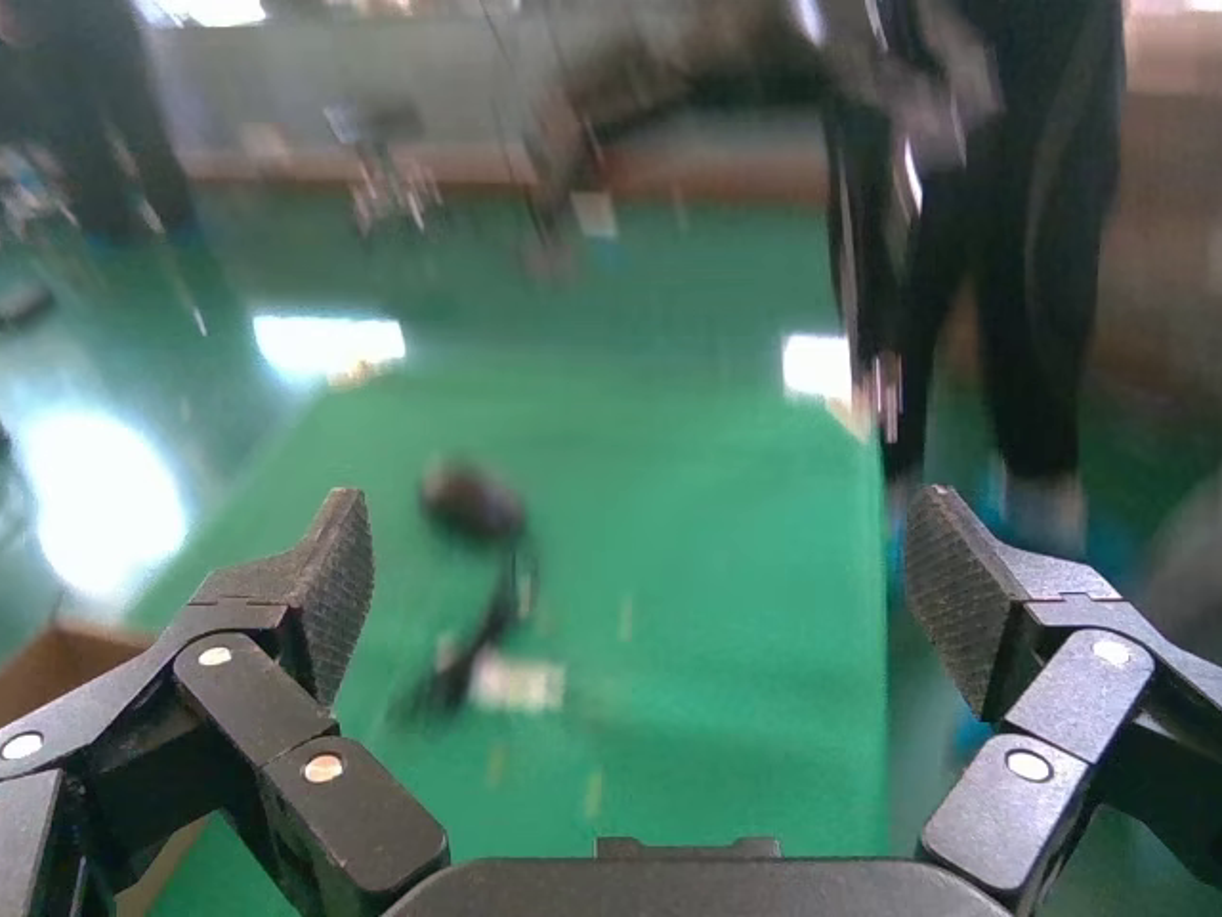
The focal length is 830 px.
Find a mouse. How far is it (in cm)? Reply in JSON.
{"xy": [476, 507], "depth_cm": 70.9}
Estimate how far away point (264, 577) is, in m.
0.124
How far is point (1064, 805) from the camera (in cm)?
7.8
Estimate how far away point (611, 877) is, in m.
0.070
